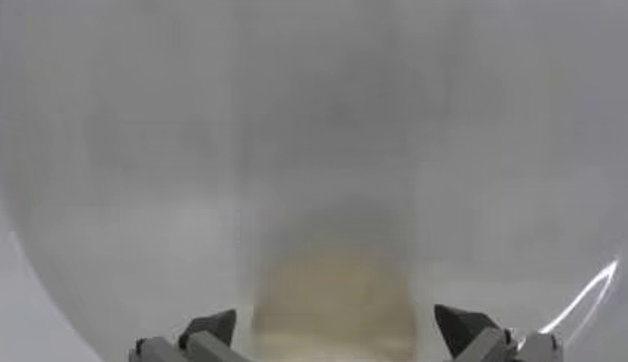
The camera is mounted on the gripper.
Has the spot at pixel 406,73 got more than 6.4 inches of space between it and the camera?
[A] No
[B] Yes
B
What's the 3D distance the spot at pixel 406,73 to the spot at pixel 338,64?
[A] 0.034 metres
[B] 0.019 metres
A
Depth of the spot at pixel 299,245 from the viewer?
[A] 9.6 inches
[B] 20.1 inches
A
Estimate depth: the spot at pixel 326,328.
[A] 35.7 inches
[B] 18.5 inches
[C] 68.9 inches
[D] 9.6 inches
D
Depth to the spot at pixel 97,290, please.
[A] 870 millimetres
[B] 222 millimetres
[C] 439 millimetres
B
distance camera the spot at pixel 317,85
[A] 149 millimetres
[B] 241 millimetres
B
